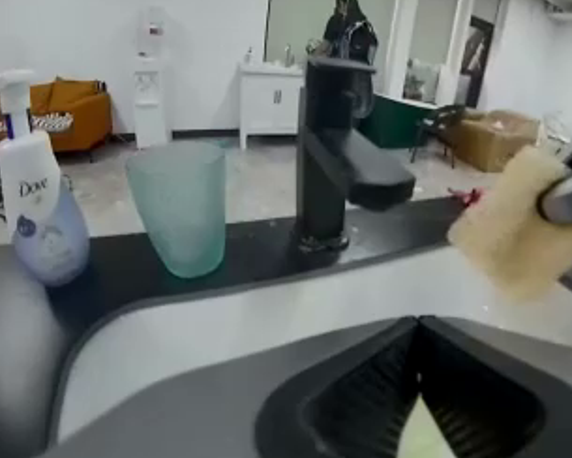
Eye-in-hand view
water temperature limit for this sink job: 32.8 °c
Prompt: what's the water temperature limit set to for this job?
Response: the water temperature limit is 32.8 °c.

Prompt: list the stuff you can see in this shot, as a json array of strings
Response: ["black faucet", "frosted teal cup", "dove pump bottle", "pale yellow sponge", "white sink", "orange couch", "white water dispenser", "white cabinet", "cardboard box", "black chair"]

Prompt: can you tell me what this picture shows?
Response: a gripper's view over a white sink with a black faucet, a frosted teal cup and a dove pump bottle on the rim, a pale yellow sponge held at the right, and a room with an orange couch behind.

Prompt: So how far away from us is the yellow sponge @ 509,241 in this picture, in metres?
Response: About 0.14 m

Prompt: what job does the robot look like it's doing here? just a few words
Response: cleaning a sink with a sponge

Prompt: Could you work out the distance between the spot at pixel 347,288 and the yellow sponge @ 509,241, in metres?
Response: About 0.15 m

